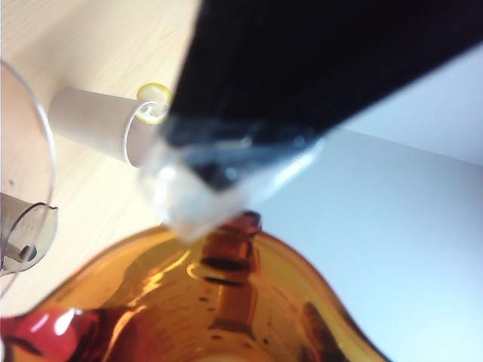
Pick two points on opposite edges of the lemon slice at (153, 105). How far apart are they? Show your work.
Physical size ≈ 4.2 cm
Edge pixels: (153, 124), (154, 83)
Size in pixels = √((154 - 153)² + (124 - 83)²) = 41 px
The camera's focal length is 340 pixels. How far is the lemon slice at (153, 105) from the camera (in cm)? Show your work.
Distance = focal length × physical size / size in pixels = 340 × 4.2 / 41 = 34.8 cm
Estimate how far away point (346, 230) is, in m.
1.01
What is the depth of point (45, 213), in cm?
30.6
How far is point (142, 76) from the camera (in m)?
0.50
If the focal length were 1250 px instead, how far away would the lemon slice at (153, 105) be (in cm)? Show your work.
Distance = focal length × physical size / size in pixels = 1250 × 4.2 / 41 = 128.0 cm
